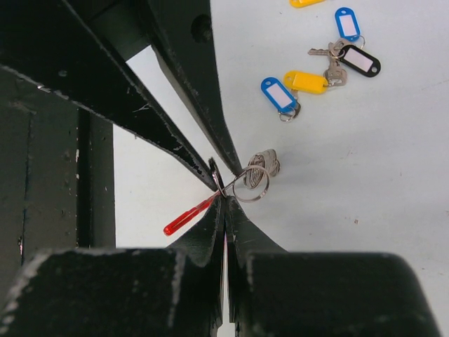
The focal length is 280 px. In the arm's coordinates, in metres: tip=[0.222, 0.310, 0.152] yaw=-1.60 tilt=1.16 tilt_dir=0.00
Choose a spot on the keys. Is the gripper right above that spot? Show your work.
Keys: pixel (331, 69)
Where the gripper would land: (237, 222)
Error right in the picture: about 0.108 m
Error up in the picture: about 0.166 m
Picture right, in the arm's axes = (cos(yaw), sin(yaw)) = (cos(-1.60), sin(-1.60)) = (-0.029, -1.000)
Picture up, in the arm's axes = (-sin(yaw), cos(yaw)) = (1.000, -0.029)
Move = error right * picture right + error up * picture up = 0.108 * (-0.029, -1.000) + 0.166 * (1.000, -0.029) = (0.163, -0.113) m
Target = tip + move = (0.222, 0.310) + (0.163, -0.113) = (0.385, 0.197) m
Distance to move = sqrt(0.163^2 + (-0.113)^2) = 0.198 m
Lined up (within 0.02 m)? 0.198 >= 0.02, so no
